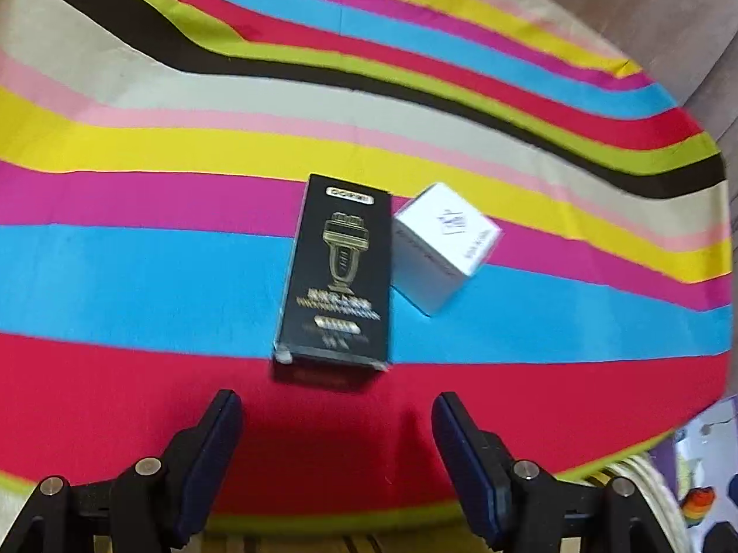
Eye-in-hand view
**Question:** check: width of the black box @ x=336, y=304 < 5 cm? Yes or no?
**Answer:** Yes

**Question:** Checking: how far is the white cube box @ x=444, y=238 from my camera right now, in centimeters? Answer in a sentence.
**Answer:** The distance between the lens and the white cube box @ x=444, y=238 is 14.7 cm.

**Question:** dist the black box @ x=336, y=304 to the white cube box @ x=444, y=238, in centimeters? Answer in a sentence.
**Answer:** The real-world distance between the black box @ x=336, y=304 and the white cube box @ x=444, y=238 is approximately 5.9 cm.

